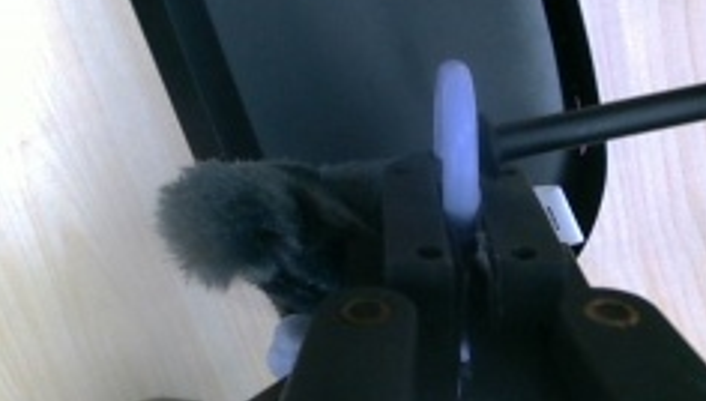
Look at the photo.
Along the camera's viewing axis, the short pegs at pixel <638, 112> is 8.5 cm out.
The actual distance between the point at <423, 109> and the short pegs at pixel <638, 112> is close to 18.7 cm.
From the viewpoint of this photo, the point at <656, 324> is 6.9 cm away.
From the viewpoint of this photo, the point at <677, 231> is 28.6 cm away.
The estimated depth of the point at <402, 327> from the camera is 7.0 cm.
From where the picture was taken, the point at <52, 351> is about 31.5 cm away.
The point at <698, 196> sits 28.0 cm from the camera.
